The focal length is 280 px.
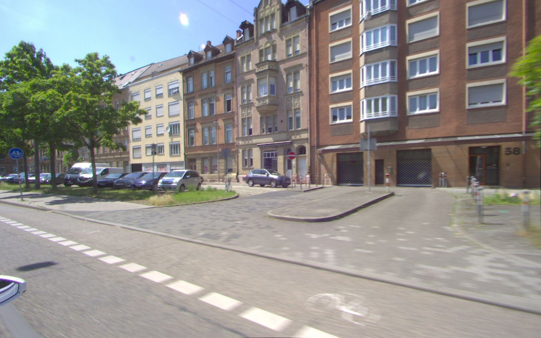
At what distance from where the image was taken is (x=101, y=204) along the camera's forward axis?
13.2m

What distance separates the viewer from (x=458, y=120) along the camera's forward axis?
19.6 metres

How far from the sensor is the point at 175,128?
39.5 m

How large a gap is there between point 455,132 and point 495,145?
2.45m

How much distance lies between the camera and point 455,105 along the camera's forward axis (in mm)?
19708

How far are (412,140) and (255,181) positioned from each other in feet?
44.3

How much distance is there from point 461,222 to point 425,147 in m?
13.5

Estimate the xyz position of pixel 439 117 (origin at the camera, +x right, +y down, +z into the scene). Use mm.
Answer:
(12329, -4031, 20281)

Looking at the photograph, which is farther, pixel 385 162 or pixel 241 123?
pixel 241 123

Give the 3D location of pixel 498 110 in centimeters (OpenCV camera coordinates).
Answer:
(1522, -408, 1853)

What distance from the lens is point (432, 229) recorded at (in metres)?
7.11

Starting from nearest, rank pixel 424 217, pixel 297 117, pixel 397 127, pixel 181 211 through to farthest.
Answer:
1. pixel 424 217
2. pixel 181 211
3. pixel 397 127
4. pixel 297 117

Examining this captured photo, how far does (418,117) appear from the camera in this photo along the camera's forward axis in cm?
2110

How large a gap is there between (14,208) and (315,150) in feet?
70.4

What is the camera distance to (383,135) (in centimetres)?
2255

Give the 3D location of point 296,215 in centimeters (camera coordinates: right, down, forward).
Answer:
(80, 125, 865)

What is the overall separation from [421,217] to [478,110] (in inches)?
589

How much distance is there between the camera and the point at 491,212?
29.3 ft

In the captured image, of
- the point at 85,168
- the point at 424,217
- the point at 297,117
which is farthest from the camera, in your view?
the point at 85,168

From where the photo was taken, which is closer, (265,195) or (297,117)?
(265,195)

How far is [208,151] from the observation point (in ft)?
117

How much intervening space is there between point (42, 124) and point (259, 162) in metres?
18.7
